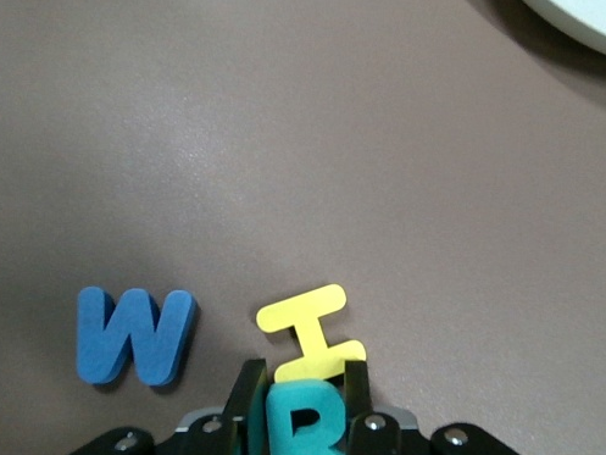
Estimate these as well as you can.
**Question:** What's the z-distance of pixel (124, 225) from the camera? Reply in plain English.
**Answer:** Pixel (124, 225) sits about 0.181 metres away.

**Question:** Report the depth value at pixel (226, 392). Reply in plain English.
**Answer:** That's 0.164 metres.

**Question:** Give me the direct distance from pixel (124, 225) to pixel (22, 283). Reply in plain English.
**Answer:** I get 0.040 metres.

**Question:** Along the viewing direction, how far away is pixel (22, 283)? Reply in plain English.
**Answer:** About 0.175 metres from the camera.

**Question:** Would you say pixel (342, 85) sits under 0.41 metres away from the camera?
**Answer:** yep

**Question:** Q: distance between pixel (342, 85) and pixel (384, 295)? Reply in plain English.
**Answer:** About 0.090 metres.

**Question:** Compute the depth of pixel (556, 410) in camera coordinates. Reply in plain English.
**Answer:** 0.161 metres or so.

